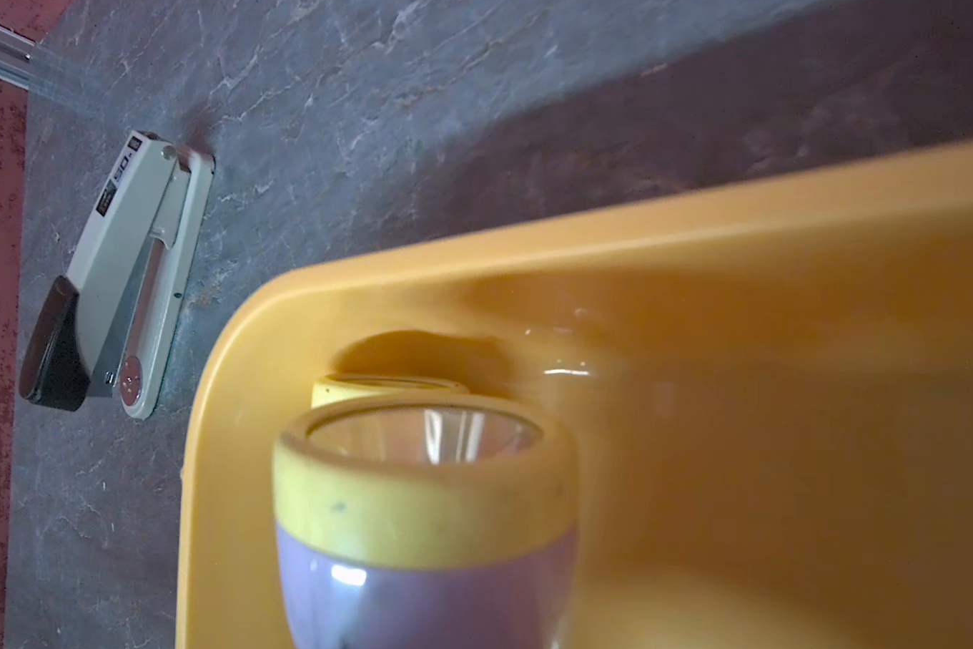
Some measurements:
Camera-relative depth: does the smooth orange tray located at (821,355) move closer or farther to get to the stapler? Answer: Farther.
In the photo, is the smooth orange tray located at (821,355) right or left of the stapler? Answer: Right.
